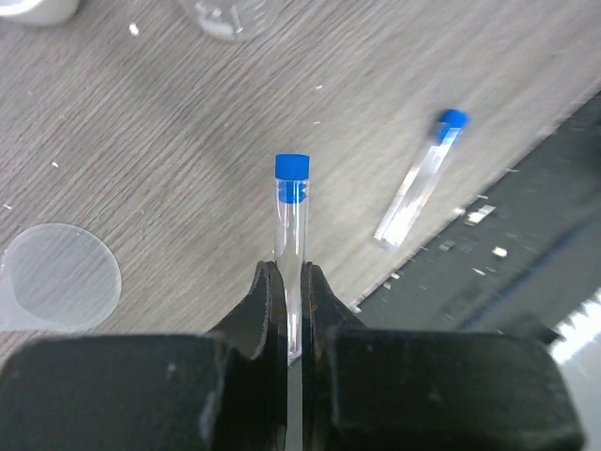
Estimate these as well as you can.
Tell me how far into the scene the spot at pixel (581, 213) sits, measured from the camera. Use cm. Round it.
22cm
Depth order question: does the spot at pixel (252, 94) come after the spot at pixel (481, 281) going away from the camera? True or false?
False
For my depth test, please say which of the spot at pixel (38, 354) and the spot at pixel (118, 272) is the farther object.
The spot at pixel (118, 272)
Depth of the spot at pixel (505, 81) from the viewer? Use cm. Round it.
20cm
is the spot at pixel (486, 103) further away than 50cm from cam
True or false?
False
Calculate the distance from the spot at pixel (481, 281) to the spot at pixel (252, 94). Use cm. Round it.
18cm
